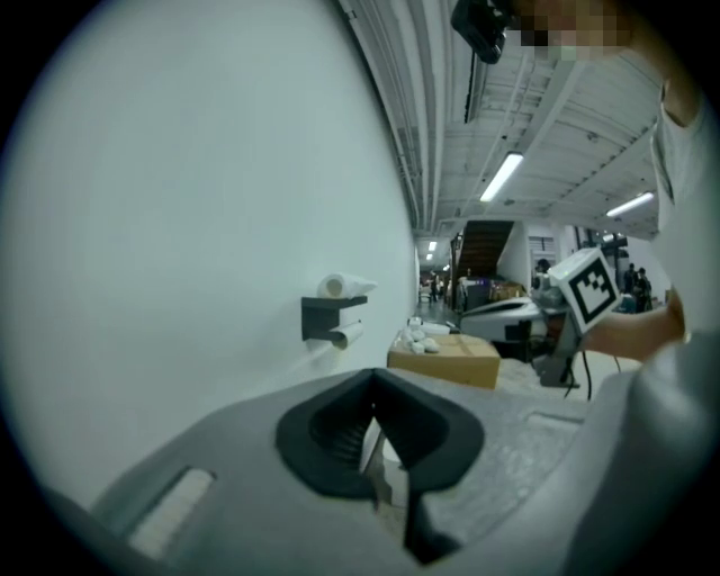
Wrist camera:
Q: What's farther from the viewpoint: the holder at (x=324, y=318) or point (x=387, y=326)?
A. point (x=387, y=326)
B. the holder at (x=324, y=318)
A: A
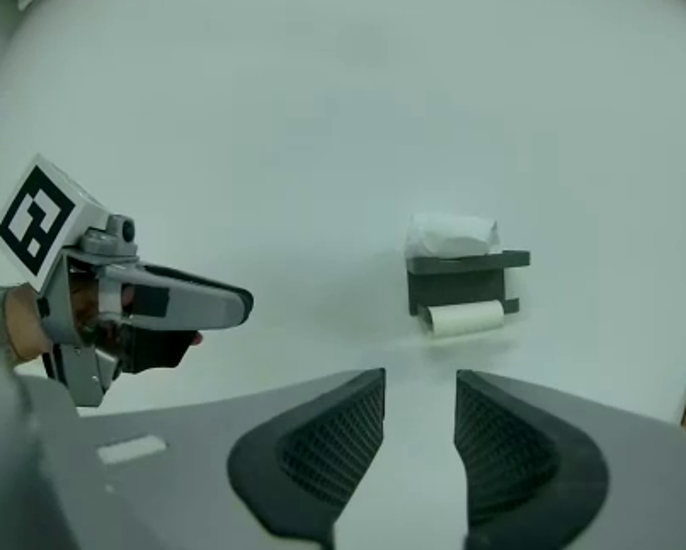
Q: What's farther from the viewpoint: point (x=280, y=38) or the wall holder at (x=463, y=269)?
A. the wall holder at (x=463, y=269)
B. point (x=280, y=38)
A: B
